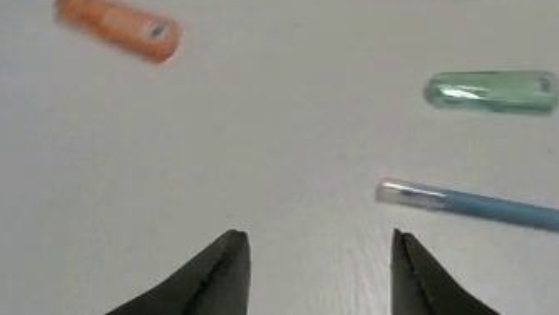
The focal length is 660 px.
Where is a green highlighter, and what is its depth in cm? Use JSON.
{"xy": [492, 91], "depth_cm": 42.6}
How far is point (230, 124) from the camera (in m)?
0.410
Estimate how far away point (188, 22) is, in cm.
44.1
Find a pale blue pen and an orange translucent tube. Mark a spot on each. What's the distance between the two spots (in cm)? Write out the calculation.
Pale blue pen: at (397, 191), depth ≈ 39.5 cm
Orange translucent tube: at (121, 24), depth ≈ 42.2 cm
Difference across the image ≈ 20.6 cm
Depth difference = 42.2 − 39.5 = 2.7 cm
Total distance = √(difference across the image² + depth difference²) = √(20.6² + 2.7²) = 20.8 cm
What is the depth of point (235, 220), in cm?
38.3
